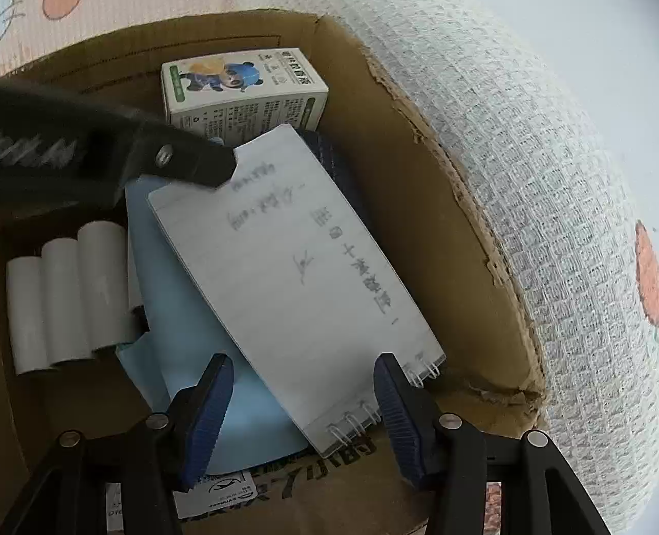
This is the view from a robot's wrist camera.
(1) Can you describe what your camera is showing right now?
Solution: Your dark gripper is over an open cardboard box holding a white spiral notepad, something light blue, some white cylinders and a small printed carton, with a textured white fabric beside it.
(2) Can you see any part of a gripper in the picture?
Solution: Yes, you can.
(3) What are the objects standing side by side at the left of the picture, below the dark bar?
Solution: They are white cylinders.
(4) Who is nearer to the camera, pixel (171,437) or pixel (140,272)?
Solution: Pixel (171,437).
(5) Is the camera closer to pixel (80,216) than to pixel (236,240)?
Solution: Nope.
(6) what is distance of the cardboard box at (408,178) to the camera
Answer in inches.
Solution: 5.5 inches.
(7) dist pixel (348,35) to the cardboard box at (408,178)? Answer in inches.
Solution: 3.7 inches.
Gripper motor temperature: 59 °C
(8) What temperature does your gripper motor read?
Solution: 59 °C
